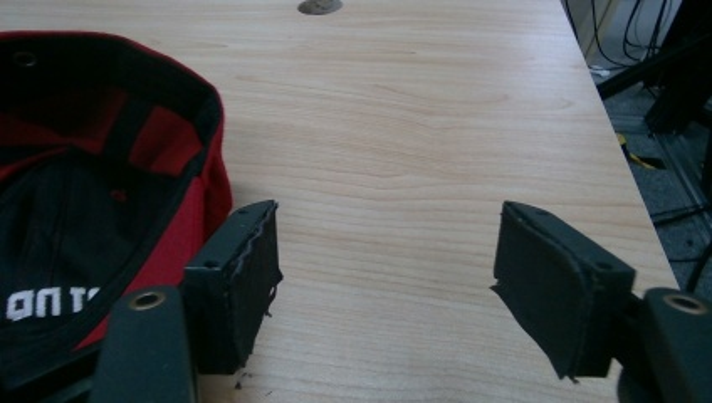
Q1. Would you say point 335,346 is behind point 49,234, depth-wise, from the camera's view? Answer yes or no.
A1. No.

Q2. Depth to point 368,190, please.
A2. 0.208 m.

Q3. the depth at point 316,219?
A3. 0.195 m.

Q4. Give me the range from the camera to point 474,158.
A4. 0.221 m.

